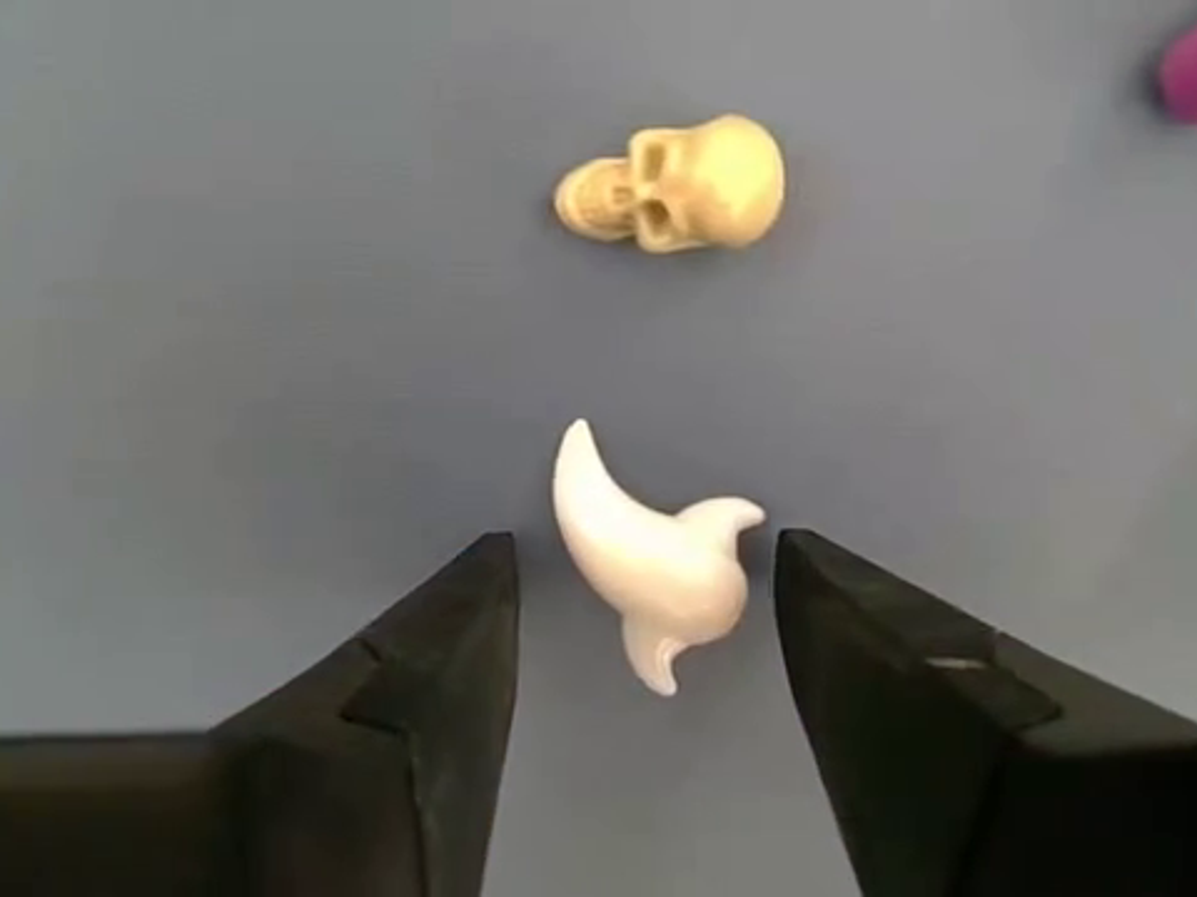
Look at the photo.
1. For this image, determine the depth of the cream skull at (689, 195). Give it in metres.
0.086 meters
2. Tell me the width of the cream skull at (689, 195) in the real world. Give it in metres.
0.013 meters
3. longest dimension the cream skull at (689, 195)
Give it in metres.
0.025 meters
